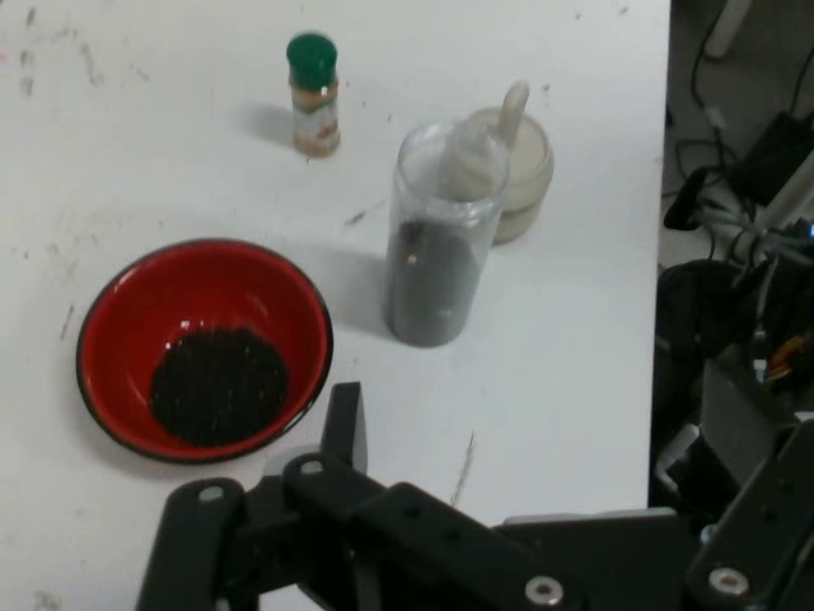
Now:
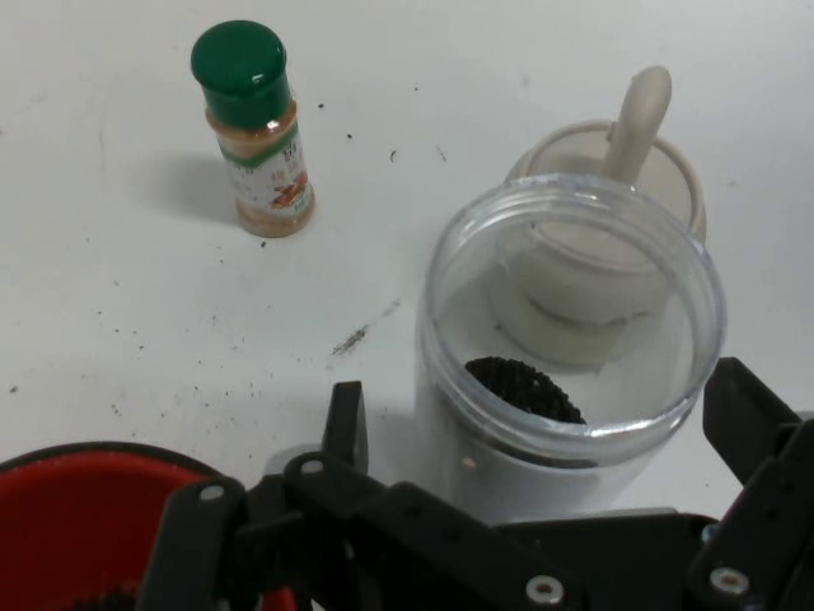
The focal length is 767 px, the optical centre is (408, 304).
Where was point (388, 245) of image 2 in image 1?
[381, 169]
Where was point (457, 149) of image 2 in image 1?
[428, 119]
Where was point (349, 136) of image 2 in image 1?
[364, 103]
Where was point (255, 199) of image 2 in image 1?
[306, 132]
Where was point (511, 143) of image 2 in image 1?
[462, 119]
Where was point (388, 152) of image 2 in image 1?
[387, 116]
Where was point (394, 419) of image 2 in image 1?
[375, 262]
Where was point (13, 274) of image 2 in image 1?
[159, 161]
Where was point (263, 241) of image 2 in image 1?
[308, 158]
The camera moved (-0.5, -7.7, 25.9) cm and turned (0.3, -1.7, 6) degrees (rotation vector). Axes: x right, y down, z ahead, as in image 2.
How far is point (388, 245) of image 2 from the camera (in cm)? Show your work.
Same point in image 1: (381, 169)
Lens distortion: small
Without the rotation = (381, 169) rotated by (-0.3, 1.7, -6) degrees = (390, 176)
Parallax in y = 176 − 245 = -69 px
Pixels from centre = 176 − 304 = -128 px
Depth = (focal length × move down − pixels from centre × move ahead) ÷ parallax = (767 × (-7.7) − (-128) × 25.9) ÷ (-69) = (-5905.9 − (-3315.2)) ÷ (-69) = -2590.7 ÷ (-69) = 37.5 cm
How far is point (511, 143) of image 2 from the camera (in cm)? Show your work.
Same point in image 1: (462, 119)
Lens distortion: small
Without the rotation = (462, 119) rotated by (-0.3, 1.7, -6) degrees = (465, 117)
Parallax in x = 465 − 511 = -46 px
Pixels from centre = 465 − 408 = 57 px
Depth = (focal length × move right − pixels from centre × move ahead) ÷ parallax = (767 × (-0.5) − 57 × 25.9) ÷ (-46) = (-383.5 − 1476.3) ÷ (-46) = -1859.8 ÷ (-46) = 40.4 cm
